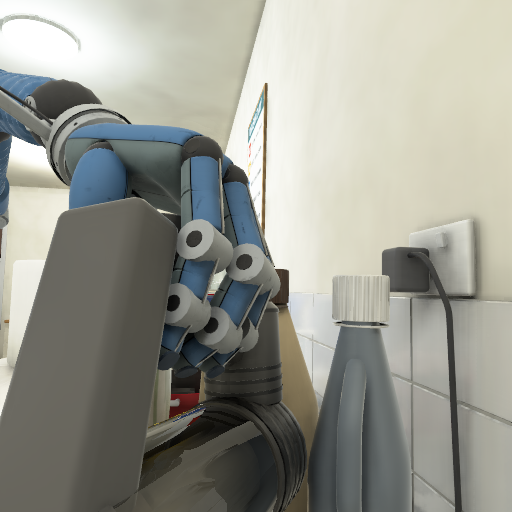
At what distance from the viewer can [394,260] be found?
44.8 cm

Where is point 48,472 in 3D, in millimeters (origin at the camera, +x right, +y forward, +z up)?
(-89, 176, -92)

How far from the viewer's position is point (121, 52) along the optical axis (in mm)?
2068

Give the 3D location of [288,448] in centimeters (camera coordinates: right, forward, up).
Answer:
(2.6, 32.8, -15.3)

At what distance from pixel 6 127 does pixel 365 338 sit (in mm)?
496

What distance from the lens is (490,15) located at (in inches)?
15.16

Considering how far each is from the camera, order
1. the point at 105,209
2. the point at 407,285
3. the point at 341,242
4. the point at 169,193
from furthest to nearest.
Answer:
the point at 341,242 > the point at 407,285 > the point at 169,193 > the point at 105,209

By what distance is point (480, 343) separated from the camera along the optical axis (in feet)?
1.241

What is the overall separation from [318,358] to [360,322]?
0.516 m

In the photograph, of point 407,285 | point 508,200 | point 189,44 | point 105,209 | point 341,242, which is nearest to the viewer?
point 105,209

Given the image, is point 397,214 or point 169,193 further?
point 397,214

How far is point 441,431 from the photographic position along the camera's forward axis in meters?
0.431

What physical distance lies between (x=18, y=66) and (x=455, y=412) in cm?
262.5

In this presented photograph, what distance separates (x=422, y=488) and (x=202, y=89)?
93.97 inches

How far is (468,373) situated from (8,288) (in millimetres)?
5434

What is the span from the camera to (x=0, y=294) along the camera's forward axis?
4.810 m

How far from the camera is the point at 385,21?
60.1cm

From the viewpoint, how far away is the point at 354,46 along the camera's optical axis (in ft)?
2.349

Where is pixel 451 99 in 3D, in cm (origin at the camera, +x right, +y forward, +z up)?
(20.9, 43.9, 16.7)

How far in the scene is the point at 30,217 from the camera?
4939 millimetres

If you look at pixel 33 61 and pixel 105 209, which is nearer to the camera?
pixel 105 209

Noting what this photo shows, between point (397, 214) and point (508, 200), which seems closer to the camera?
point (508, 200)

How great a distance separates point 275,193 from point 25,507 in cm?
123.1
